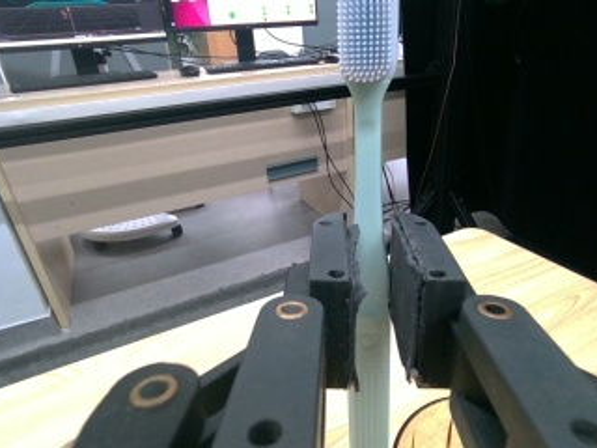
The depth of the upright toothbrush at pixel <366, 168> is 0.10 m.
As for the spot at pixel <558, 307> and the spot at pixel <163, 150>, the farther away is the spot at pixel <163, 150>.
The depth offset of the spot at pixel <170, 239> relative to the spot at pixel <226, 84> is 0.77 m.
The spot at pixel <19, 316> and the upright toothbrush at pixel <366, 168> are 1.59 m apart.
In this image, the depth of the spot at pixel <19, 316> is roughly 1.37 m.
